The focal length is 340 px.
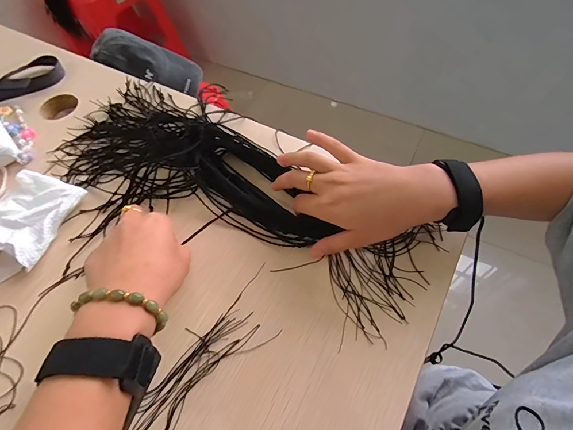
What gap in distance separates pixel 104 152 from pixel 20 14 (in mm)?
1364

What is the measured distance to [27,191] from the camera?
0.436m

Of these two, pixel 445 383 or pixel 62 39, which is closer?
pixel 445 383

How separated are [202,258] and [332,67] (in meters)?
1.829

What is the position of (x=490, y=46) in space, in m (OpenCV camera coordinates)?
(0.708, -0.582, 1.097)

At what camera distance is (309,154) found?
0.335 metres

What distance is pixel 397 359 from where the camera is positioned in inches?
12.07

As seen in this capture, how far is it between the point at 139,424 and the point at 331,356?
0.177 meters

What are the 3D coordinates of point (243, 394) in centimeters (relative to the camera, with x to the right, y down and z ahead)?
(-3.7, 16.0, 30.6)

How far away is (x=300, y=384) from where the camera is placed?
0.306 m

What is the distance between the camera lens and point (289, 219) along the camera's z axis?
1.265ft

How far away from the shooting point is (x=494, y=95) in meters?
1.234

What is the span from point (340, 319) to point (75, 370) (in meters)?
0.214

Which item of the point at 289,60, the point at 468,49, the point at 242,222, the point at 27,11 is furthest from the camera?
the point at 289,60

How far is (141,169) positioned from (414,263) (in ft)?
1.136

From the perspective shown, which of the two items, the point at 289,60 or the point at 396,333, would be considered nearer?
the point at 396,333

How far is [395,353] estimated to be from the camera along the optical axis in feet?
1.013

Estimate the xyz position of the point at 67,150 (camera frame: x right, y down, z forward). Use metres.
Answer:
(-0.288, -0.085, 0.477)

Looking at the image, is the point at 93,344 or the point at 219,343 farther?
the point at 219,343

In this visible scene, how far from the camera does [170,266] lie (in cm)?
29.6

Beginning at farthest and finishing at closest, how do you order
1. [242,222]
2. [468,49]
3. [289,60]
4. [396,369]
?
[289,60], [468,49], [242,222], [396,369]

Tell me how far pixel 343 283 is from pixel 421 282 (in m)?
0.081

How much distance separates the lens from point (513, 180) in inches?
11.51
